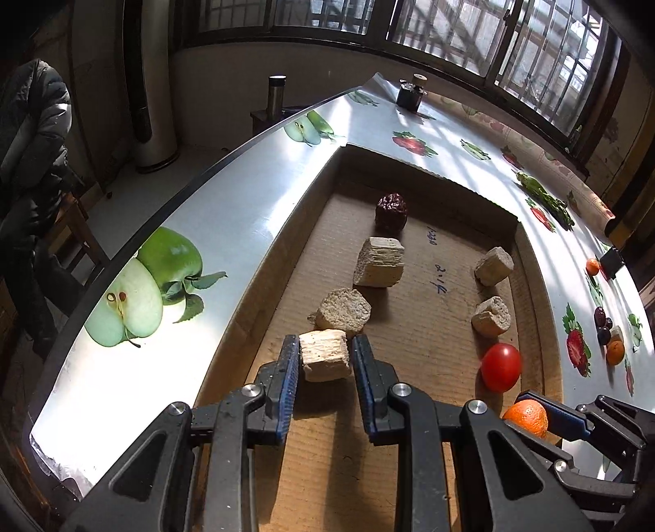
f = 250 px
measured distance the spot at pixel (x=396, y=131) to the cardboard tray @ (x=532, y=262): 11.7 inches
the spot at pixel (x=258, y=475) or the spot at pixel (x=239, y=442) farther away: the spot at pixel (x=258, y=475)
distance from camera to the cardboard tray @ (x=532, y=262): 6.8 inches
the spot at pixel (x=396, y=131) camera distance: 13.9 inches
more remote of the spot at pixel (x=243, y=383) and the spot at pixel (x=402, y=406): the spot at pixel (x=243, y=383)
